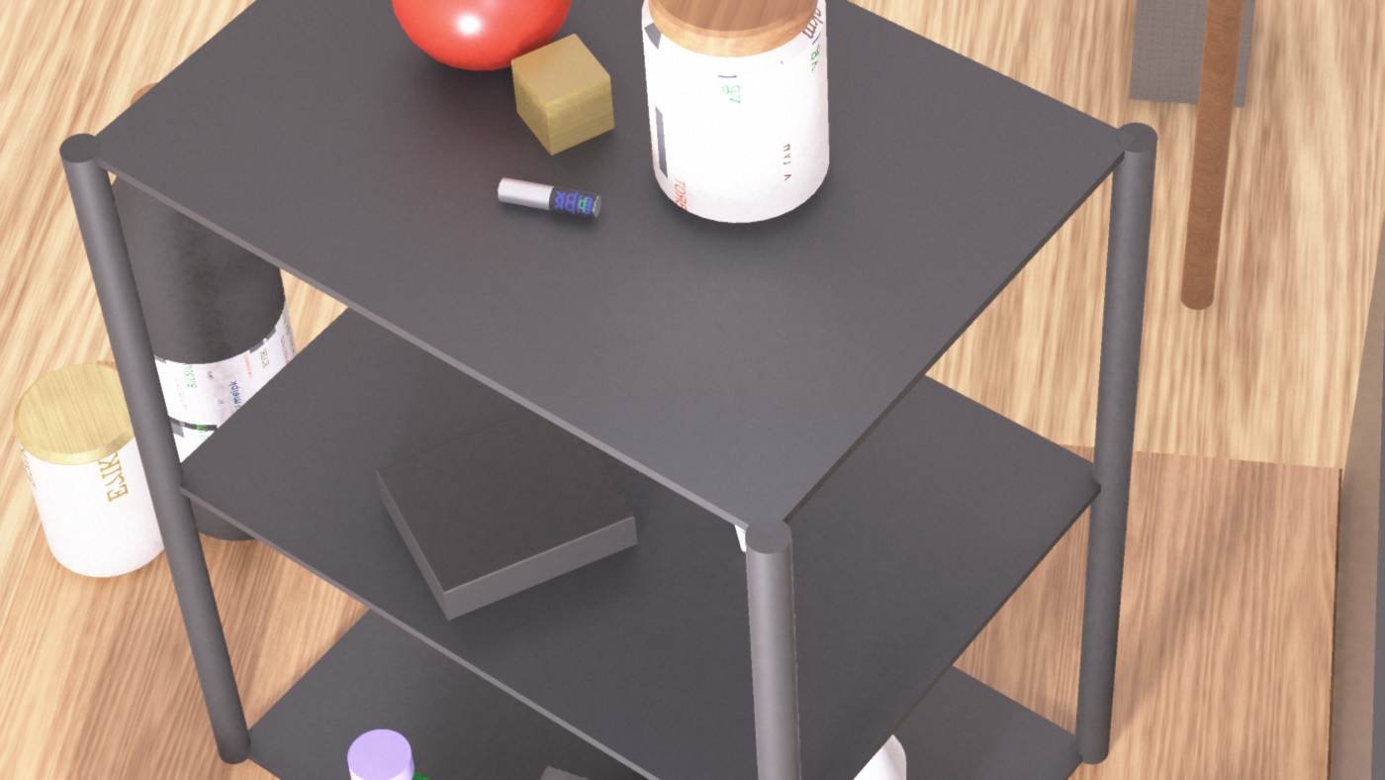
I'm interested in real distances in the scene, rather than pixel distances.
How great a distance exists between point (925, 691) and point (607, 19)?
345mm

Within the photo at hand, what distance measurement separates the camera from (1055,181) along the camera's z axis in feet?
4.861

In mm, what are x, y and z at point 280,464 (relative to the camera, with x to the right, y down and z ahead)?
(-205, 37, 1700)

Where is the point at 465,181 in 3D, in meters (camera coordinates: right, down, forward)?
(-0.100, -0.091, 1.498)

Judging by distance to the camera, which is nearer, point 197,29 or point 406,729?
point 406,729

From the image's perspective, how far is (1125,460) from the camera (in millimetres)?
1653

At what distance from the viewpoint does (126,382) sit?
1632mm

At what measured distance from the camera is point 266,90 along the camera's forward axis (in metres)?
1.542

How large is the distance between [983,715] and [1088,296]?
110.1cm

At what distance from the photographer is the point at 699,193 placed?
145.9cm

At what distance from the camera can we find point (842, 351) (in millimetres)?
1423

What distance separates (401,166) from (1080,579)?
584 mm

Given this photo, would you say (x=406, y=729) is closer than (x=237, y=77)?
No

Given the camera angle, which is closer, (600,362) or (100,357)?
(600,362)

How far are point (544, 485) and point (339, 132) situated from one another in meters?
0.226

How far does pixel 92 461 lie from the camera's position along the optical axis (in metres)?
1.880

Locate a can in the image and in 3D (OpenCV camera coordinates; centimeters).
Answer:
(87, 471), at (-33.4, 4.5, 188.5)

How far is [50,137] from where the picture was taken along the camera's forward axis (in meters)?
3.105

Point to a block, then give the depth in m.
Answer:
(563, 94), 1.485 m
